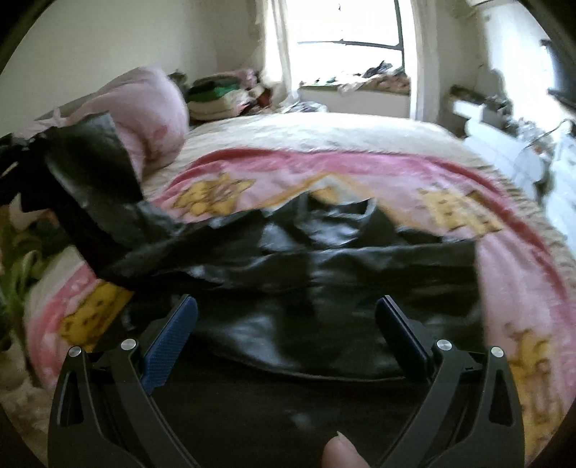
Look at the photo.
Query: Need depth of the spot at pixel (291, 212) from the camera. Answer in m.
Result: Approximately 0.344 meters.
Query: How far is the spot at pixel (251, 361) to the spot at pixel (296, 410) in m?
Result: About 0.064 meters apart.
Query: Give the 3D distance separating the spot at pixel (225, 174) and the pink cartoon blanket at (360, 169). Answer in m.
Result: Roughly 0.358 meters.
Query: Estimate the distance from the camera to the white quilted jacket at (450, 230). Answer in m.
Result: I can't see the white quilted jacket here.
